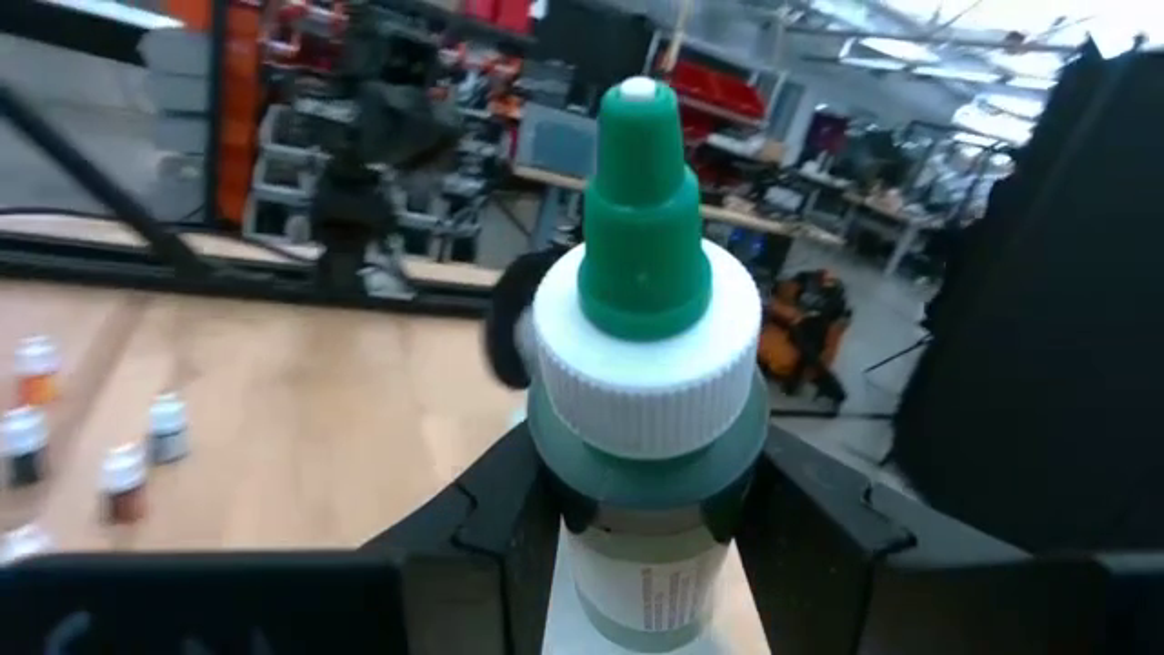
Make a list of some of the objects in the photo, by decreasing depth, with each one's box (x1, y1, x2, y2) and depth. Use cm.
- wooden workbench: [842, 191, 928, 224]; 554.1 cm
- orange black machine: [758, 269, 851, 406]; 288.4 cm
- wooden workbench: [513, 166, 842, 246]; 275.4 cm
- gray monitor: [515, 102, 597, 178]; 231.0 cm
- black curtain: [891, 49, 1164, 551]; 206.0 cm
- wooden workbench: [0, 282, 766, 653]; 48.0 cm
- small paint bottle: [15, 335, 60, 406]; 40.9 cm
- small paint bottle: [149, 393, 189, 464]; 39.4 cm
- small paint bottle: [0, 406, 47, 488]; 34.7 cm
- small paint bottle: [102, 442, 147, 524]; 34.4 cm

